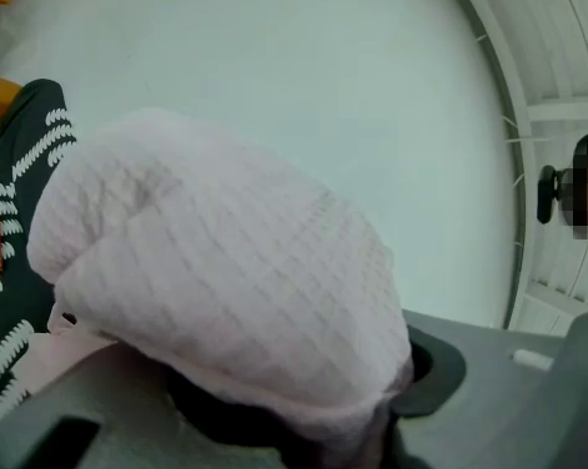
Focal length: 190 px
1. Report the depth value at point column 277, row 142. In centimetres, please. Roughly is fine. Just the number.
52
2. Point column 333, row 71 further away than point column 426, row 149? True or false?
False
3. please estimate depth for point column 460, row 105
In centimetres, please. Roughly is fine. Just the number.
60
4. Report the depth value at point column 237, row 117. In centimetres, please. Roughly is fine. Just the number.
47
